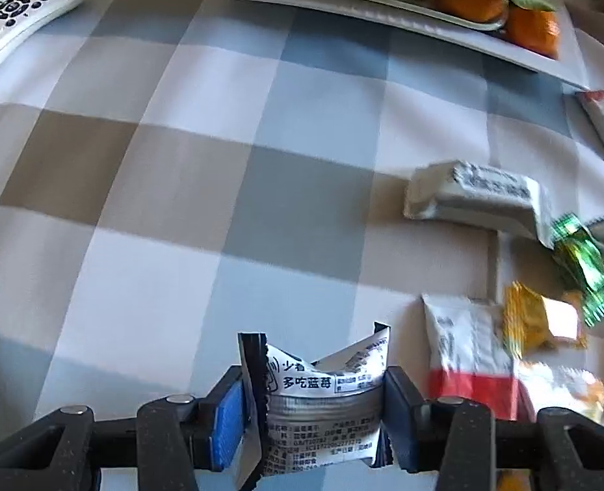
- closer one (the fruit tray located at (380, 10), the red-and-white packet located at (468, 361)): the red-and-white packet
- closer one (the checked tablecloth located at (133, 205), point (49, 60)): the checked tablecloth located at (133, 205)
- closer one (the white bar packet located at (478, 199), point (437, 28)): the white bar packet located at (478, 199)
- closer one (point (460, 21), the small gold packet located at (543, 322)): the small gold packet located at (543, 322)
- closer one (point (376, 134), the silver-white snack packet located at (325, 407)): the silver-white snack packet located at (325, 407)
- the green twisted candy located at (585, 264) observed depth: 22 centimetres
